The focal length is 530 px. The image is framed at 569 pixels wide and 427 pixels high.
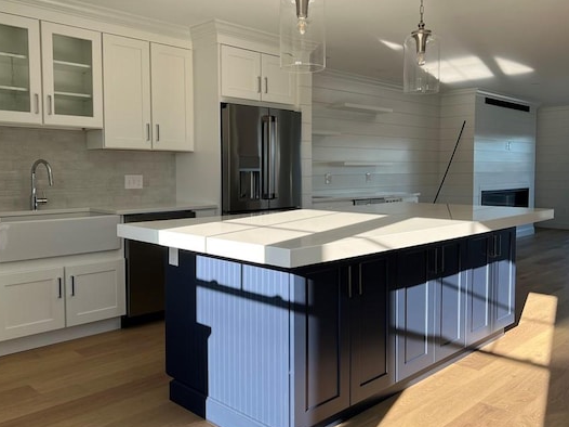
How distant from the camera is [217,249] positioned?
203cm

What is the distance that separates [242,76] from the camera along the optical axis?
4.42 metres

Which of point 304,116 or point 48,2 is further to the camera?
point 304,116

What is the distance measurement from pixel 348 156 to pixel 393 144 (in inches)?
39.6

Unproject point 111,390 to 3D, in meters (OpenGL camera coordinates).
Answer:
(-0.91, -0.93, -2.81)

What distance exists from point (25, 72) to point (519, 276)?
5.07 metres

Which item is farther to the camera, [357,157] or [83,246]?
[357,157]

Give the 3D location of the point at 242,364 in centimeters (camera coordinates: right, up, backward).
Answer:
(-18, -64, -227)

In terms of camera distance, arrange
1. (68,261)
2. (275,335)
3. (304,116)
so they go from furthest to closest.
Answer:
1. (304,116)
2. (68,261)
3. (275,335)

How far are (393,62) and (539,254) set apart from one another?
3.34 m

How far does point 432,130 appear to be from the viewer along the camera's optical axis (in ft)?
26.6

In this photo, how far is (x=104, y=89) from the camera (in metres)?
3.94

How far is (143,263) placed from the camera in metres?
3.96

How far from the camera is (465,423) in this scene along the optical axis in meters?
2.44

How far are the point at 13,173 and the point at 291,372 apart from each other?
281 centimetres

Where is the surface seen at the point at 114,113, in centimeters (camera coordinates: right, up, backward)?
(-131, 77, -401)

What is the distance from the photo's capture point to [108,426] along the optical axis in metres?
2.41

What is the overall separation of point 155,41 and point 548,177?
8176 mm

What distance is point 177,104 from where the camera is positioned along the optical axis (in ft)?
14.5

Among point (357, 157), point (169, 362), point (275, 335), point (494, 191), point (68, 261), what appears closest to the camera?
point (275, 335)

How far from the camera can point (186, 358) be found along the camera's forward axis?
256cm

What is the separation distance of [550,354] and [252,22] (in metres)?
3.19

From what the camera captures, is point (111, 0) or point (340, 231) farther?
point (111, 0)
